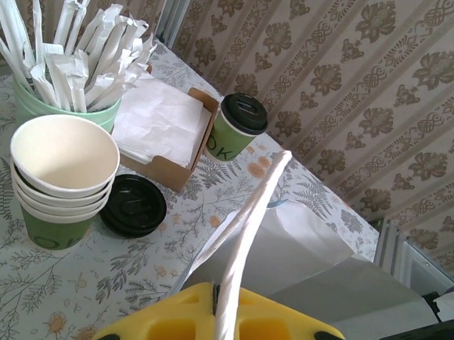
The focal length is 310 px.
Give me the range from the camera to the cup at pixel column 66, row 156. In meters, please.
0.313 meters.
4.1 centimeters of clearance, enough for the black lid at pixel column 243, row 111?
No.
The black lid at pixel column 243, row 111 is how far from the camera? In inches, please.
19.8 inches from the camera.
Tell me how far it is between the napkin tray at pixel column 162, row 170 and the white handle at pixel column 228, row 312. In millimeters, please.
~410 millimeters
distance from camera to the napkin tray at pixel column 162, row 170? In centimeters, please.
Looks like 47.0 centimeters.
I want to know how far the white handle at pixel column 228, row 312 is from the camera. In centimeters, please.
About 7.2 centimeters from the camera.
